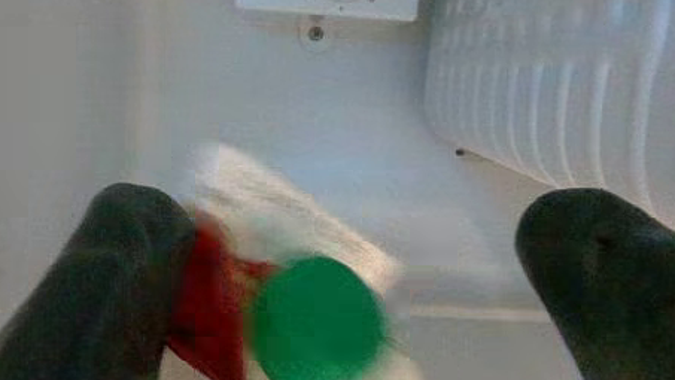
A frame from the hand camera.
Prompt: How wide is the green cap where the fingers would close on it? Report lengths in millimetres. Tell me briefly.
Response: Roughly 22 mm.

